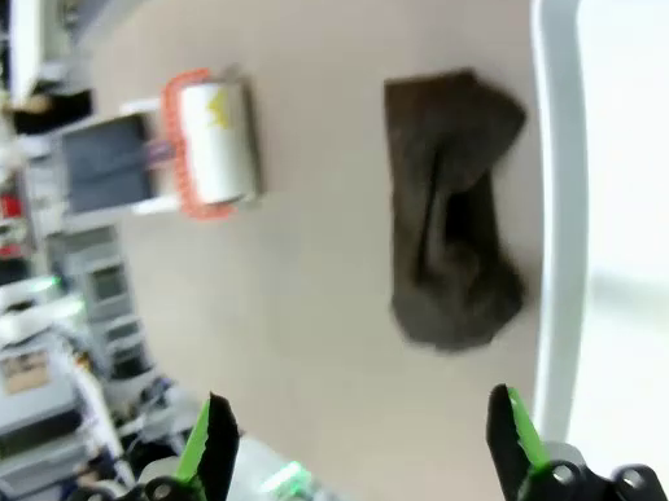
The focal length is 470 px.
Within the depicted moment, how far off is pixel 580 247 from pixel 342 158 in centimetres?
18.6

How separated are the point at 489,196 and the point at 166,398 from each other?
2.256 m

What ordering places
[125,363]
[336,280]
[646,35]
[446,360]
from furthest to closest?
[125,363]
[336,280]
[446,360]
[646,35]

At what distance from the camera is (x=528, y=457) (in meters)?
0.094

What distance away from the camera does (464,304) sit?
0.257 metres

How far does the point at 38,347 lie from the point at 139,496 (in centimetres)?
305.2

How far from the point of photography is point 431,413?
34.6 centimetres

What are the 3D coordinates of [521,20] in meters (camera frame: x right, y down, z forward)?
(0.101, -0.126, 0.223)

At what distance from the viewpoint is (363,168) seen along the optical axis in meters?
0.336

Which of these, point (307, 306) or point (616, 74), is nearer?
point (616, 74)

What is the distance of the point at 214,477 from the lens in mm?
106

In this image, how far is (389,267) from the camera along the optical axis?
1.116 feet

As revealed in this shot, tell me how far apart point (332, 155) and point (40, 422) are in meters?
5.781

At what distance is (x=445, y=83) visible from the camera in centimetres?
25.1

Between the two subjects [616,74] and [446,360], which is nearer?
[616,74]

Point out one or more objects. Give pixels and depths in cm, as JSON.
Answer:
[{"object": "dark brown cloth", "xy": [453, 255], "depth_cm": 25.9}]

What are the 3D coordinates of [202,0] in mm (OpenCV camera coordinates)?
(-137, -260, 432)

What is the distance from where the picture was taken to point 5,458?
405.8 centimetres
